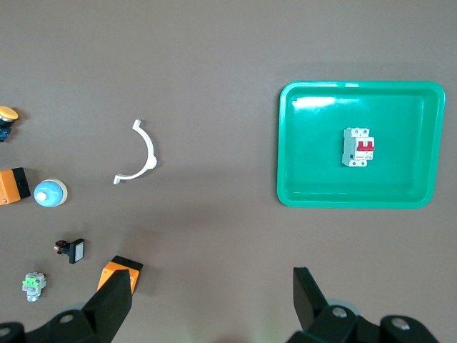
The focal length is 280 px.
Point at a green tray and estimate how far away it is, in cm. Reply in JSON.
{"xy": [402, 112], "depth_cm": 58.7}
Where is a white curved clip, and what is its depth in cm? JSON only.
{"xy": [151, 162], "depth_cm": 61.0}
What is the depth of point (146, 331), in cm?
70.2
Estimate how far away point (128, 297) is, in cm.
14.7
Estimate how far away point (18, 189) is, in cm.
62.0
